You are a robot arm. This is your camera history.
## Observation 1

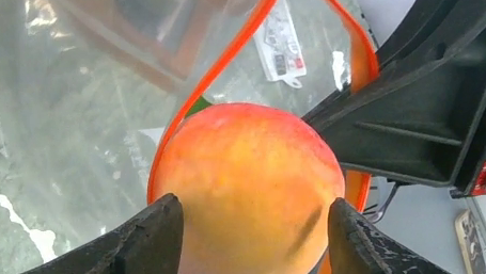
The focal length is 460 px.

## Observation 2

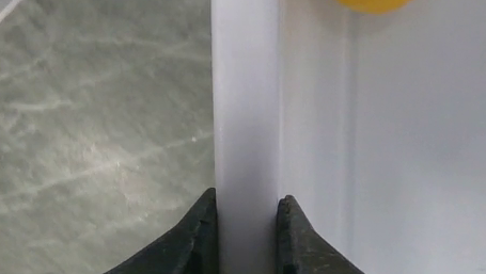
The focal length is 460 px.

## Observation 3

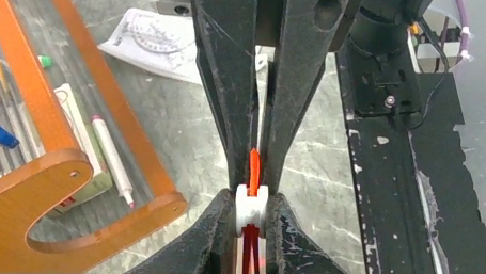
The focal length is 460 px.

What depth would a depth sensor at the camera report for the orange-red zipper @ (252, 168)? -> Roughly 14.3 cm
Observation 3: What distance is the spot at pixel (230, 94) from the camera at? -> Roughly 13.9 cm
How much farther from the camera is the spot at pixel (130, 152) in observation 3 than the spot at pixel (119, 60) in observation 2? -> 18.8 cm
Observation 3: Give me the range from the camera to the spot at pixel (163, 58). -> Roughly 53.6 cm
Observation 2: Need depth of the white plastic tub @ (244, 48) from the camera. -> Roughly 12.0 cm
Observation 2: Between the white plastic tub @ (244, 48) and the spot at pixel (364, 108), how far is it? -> Roughly 15.5 cm
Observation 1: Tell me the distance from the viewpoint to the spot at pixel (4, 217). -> Roughly 34.1 cm
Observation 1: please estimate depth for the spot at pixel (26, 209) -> Roughly 35.2 cm
